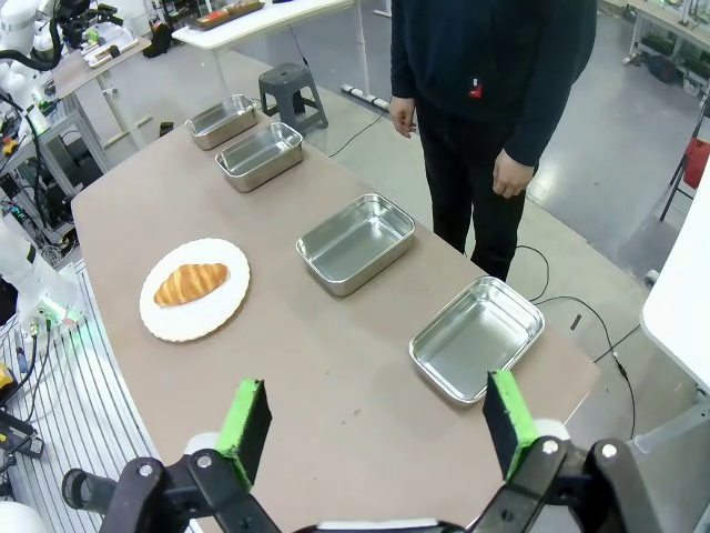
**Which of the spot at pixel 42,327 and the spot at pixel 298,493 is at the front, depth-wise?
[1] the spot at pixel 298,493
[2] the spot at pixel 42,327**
[1]

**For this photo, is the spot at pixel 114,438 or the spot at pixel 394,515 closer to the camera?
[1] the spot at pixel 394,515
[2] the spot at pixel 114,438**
[1]

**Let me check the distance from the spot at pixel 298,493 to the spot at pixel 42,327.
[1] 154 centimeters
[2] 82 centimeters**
[2]

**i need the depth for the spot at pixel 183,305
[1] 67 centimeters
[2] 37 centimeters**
[1]

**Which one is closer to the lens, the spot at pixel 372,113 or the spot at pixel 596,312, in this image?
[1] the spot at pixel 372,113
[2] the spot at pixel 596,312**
[2]

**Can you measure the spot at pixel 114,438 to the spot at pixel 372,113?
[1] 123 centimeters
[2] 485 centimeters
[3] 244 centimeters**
[3]

